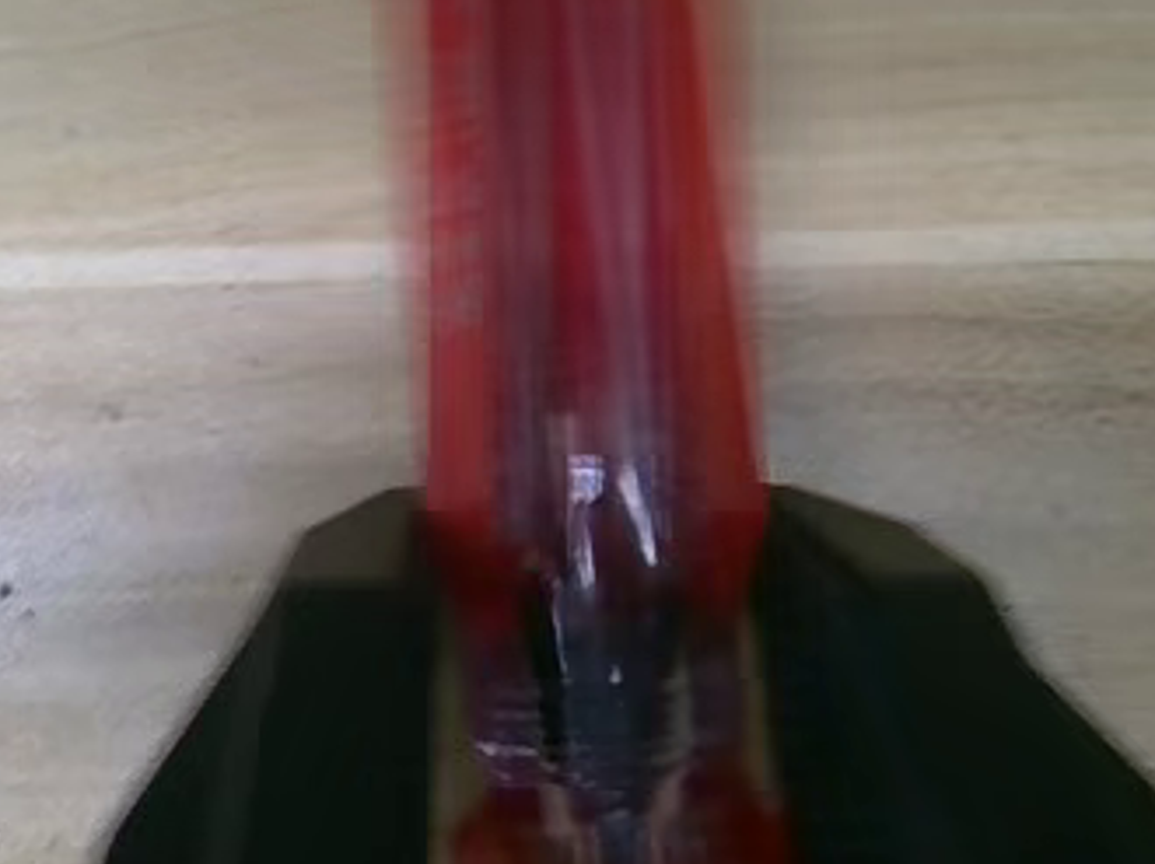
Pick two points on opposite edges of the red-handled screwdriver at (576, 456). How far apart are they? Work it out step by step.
Real size ≈ 2.2 cm
Opposite edges: (429, 462), (751, 449)
Apparent size = √((751 - 429)² + (462 - 449)²) = 322 px
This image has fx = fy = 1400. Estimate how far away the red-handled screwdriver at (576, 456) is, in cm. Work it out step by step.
Distance from the camera = focal length · real size / apparent size = 1400 · 2.2 / 322 = 9.6 cm
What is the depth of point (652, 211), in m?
0.09
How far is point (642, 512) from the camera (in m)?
0.09
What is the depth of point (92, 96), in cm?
11.3
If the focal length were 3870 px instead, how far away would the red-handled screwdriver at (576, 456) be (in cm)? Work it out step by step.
Distance from the camera = focal length · real size / apparent size = 3870 · 2.2 / 322 = 26.4 cm
